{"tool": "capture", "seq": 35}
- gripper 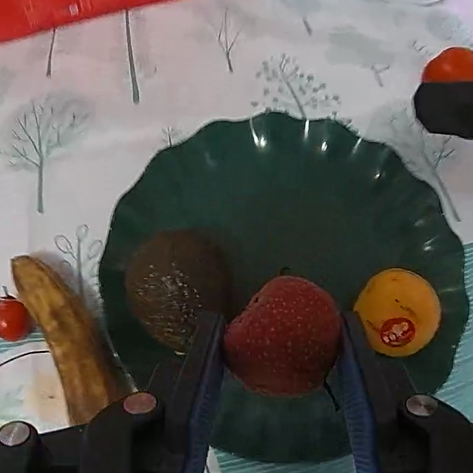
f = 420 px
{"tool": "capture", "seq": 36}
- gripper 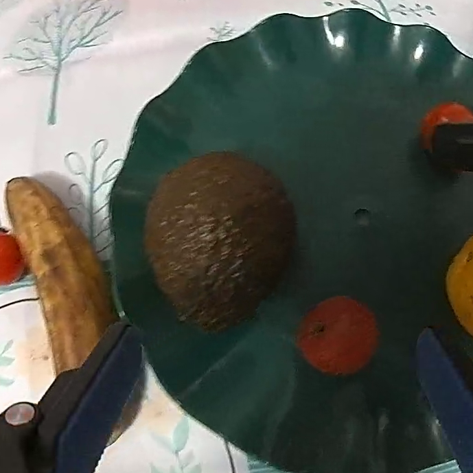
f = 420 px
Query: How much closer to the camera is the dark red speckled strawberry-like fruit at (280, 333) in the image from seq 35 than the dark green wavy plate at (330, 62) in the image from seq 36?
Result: 0.125 meters
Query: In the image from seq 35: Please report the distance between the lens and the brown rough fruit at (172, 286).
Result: 0.217 meters
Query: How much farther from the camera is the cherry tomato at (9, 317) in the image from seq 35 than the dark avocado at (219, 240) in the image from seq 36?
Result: 0.074 meters
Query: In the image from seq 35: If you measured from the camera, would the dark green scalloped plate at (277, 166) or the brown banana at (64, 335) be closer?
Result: the brown banana
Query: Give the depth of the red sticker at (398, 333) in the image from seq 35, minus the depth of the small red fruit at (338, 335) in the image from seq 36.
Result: 0.061 meters
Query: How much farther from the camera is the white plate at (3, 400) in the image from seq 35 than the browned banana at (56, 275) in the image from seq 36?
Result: 0.052 meters
